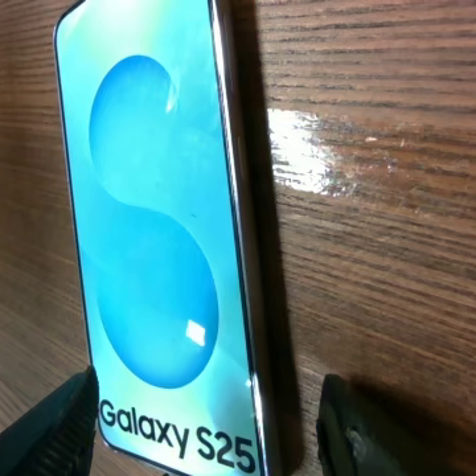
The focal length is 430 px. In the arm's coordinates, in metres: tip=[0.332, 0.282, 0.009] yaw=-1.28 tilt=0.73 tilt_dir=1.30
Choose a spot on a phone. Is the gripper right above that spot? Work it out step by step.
Phone: at (150, 105)
Going straight down, the gripper lands at: (230, 381)
Error right in the picture ≈ -0.024 m
Error up in the picture ≈ 0.067 m
Picture right, in the arm's axes = (cos(yaw), sin(yaw)) = (cos(-1.28), sin(-1.28)) = (0.287, -0.958)
Picture up, in the arm's axes = (-sin(yaw), cos(yaw)) = (0.958, 0.287)
Move = error right × picture right + error up × picture up = -0.024 × (0.287, -0.958) + 0.067 × (0.958, 0.287) = (0.057, 0.042) m
New position = tip + move = (0.332, 0.282) + (0.057, 0.042) = (0.389, 0.324) m
Distance to move = √(0.057² + 0.042²) = 0.071 m
Lined up (within 0.02 m)? 0.071 ≥ 0.02, so no
